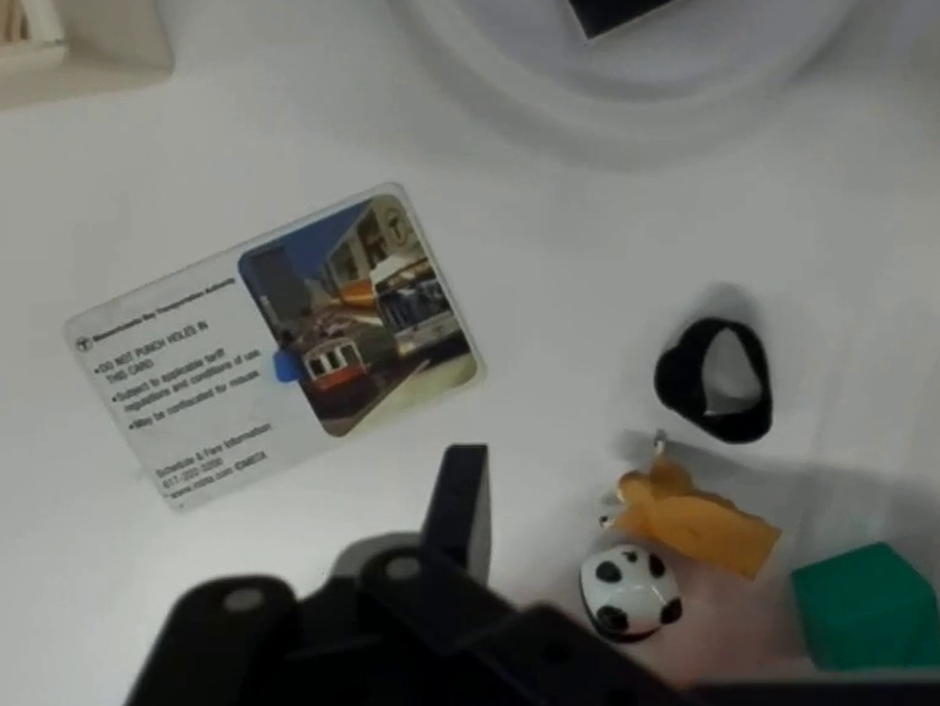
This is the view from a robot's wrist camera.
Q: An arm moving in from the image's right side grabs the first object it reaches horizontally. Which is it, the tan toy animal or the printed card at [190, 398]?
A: The tan toy animal.
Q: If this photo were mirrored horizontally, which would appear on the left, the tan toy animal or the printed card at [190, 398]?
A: The tan toy animal.
